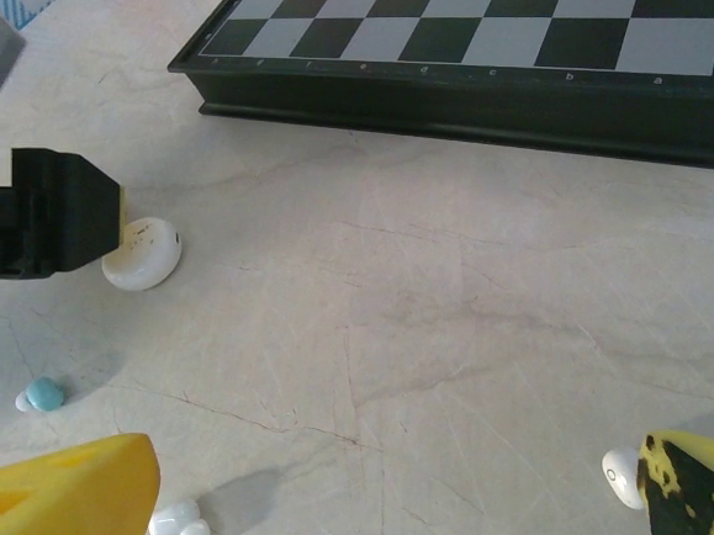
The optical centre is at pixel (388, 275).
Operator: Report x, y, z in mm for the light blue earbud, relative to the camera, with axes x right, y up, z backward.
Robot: (-189, -66, -264)
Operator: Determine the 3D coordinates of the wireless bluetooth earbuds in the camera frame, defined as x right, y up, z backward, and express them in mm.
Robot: (-95, -113, -218)
